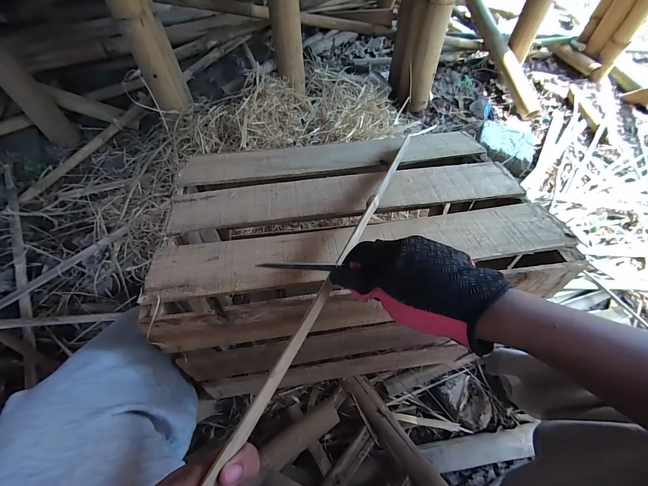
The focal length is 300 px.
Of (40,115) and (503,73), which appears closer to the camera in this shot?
(40,115)

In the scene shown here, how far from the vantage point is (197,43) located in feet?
4.162

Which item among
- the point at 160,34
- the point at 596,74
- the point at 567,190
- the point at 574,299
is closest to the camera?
the point at 574,299

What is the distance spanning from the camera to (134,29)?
2.686 ft

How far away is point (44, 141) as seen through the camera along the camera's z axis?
1.112 metres

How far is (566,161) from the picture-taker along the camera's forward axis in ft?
3.785

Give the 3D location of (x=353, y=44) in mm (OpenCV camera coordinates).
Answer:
(159, -1083, 1613)

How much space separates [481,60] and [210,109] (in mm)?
1383

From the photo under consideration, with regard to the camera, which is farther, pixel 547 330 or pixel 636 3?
pixel 636 3

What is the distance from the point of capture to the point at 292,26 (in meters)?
0.971

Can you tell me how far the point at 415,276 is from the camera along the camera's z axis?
245 millimetres

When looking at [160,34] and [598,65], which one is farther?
[598,65]

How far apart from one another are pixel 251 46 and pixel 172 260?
1.464m

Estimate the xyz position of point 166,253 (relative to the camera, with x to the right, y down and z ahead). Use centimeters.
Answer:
(-22.3, 1.5, 41.8)

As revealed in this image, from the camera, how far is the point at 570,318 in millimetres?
210

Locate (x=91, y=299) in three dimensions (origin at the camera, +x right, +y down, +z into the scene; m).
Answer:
(-0.622, 0.152, 0.792)

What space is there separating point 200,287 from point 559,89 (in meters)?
1.784

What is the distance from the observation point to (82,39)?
119.2 centimetres

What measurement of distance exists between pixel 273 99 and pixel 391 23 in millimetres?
647

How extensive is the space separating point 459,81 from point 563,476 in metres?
1.564

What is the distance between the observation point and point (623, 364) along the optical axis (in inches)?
8.04

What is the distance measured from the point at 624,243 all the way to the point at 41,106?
1.984 metres

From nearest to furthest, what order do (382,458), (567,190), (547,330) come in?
(547,330) → (382,458) → (567,190)
